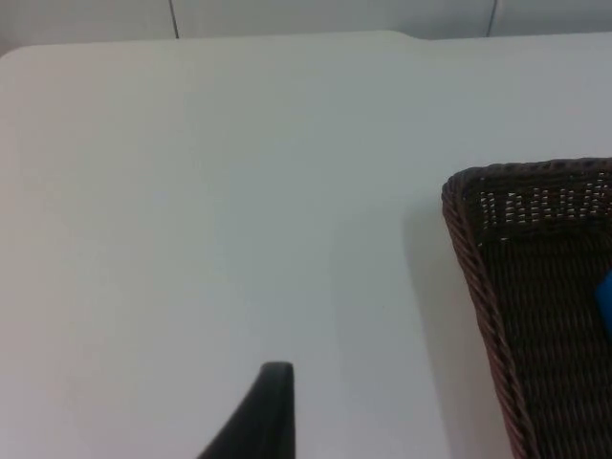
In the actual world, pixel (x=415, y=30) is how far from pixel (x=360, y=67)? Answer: 11.5 cm.
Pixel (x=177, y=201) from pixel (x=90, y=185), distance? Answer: 8.8 cm.
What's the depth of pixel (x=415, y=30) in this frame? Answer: 75.6 cm.
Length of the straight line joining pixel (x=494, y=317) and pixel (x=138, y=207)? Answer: 33.2 cm.
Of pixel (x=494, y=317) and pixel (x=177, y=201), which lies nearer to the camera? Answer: Pixel (x=494, y=317).
